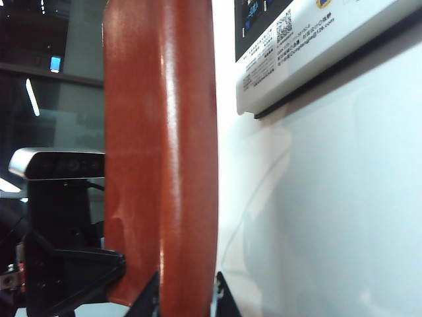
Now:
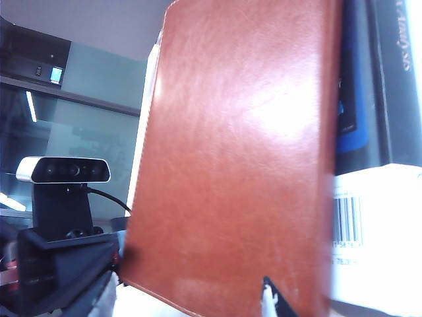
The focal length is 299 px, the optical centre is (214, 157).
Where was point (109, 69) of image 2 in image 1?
hidden
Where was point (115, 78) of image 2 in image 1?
hidden
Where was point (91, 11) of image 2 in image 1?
out of view
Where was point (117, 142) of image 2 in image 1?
hidden
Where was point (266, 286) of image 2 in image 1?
on the gripper
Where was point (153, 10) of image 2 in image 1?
out of view
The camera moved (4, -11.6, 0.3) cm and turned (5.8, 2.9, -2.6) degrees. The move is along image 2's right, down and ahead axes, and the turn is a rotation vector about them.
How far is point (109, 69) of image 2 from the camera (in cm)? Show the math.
Match in image 1: hidden, so can't triangulate
Depth ~ 230.9 cm
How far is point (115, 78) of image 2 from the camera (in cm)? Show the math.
Match in image 1: hidden, so can't triangulate
Depth ~ 230.8 cm
